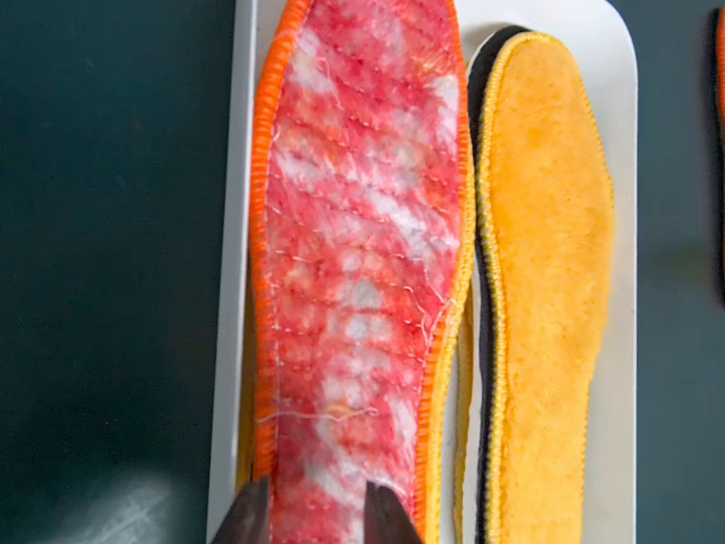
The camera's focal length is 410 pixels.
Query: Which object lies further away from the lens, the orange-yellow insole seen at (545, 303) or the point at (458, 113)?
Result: The orange-yellow insole seen at (545, 303)
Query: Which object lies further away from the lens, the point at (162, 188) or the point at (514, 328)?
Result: The point at (514, 328)
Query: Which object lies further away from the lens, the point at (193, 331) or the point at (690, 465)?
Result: The point at (690, 465)
